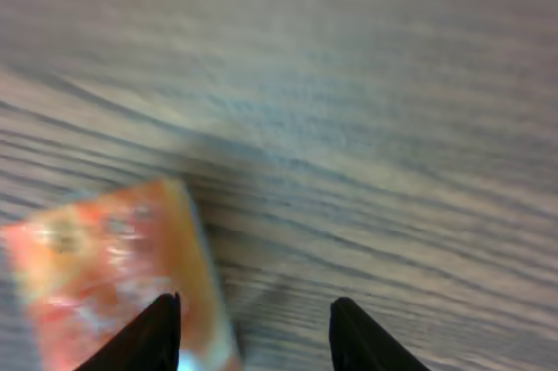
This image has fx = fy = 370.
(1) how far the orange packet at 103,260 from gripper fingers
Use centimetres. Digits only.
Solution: 4.6
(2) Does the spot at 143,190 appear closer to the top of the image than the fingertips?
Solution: yes
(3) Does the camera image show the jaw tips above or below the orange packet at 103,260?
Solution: below
